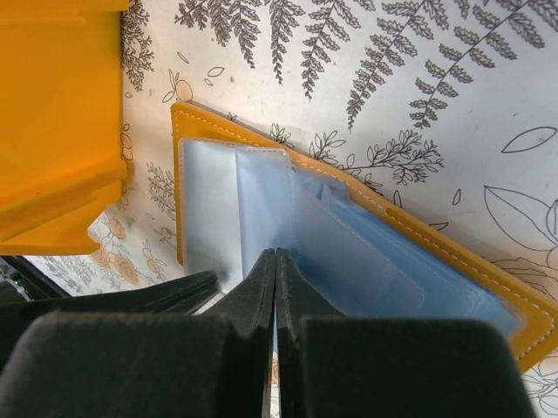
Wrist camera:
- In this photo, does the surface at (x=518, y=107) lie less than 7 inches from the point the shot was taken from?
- Yes.
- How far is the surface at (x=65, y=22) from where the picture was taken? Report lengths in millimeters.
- Around 126 millimeters.
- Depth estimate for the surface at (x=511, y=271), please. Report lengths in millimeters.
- Around 108 millimeters.
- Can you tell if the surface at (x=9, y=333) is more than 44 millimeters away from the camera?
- Yes.
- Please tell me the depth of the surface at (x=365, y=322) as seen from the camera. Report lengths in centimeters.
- Around 3.4 centimeters.
